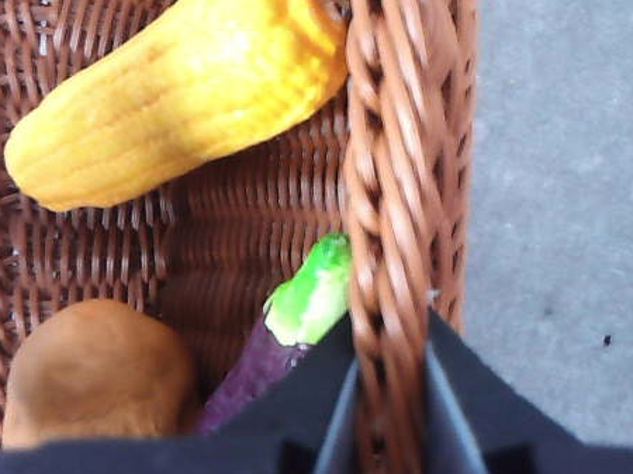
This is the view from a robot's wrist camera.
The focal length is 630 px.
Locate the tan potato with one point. <99, 369>
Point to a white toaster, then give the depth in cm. I'd need a view that shows the white toaster, and this one doesn't.
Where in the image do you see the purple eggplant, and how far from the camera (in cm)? <253, 374>, 16.1 centimeters
